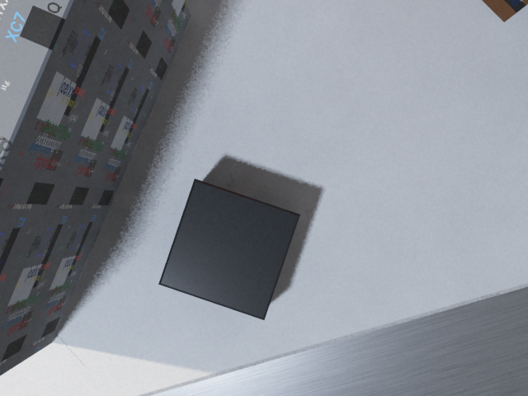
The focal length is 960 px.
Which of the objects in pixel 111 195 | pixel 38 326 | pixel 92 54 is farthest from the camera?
pixel 111 195

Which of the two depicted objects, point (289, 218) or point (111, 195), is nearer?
point (289, 218)

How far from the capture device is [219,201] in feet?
1.263

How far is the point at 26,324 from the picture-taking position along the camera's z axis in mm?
353

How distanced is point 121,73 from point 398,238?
160 mm

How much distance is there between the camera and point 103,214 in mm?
419

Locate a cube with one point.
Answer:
[229, 249]

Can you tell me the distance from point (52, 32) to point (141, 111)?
169mm

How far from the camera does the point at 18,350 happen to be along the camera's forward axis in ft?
1.175

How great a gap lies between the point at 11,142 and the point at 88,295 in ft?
0.663

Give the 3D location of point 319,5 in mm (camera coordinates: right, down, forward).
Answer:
(25, -87, 431)

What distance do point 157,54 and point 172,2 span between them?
0.077 ft

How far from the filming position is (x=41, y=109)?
9.84 inches

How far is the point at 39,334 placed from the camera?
387mm

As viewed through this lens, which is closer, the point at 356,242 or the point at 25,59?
the point at 25,59

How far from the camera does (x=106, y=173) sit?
15.17 inches

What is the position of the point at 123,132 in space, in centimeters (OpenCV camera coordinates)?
(-5.6, -2.6, 38.3)

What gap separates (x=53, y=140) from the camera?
10.87 inches
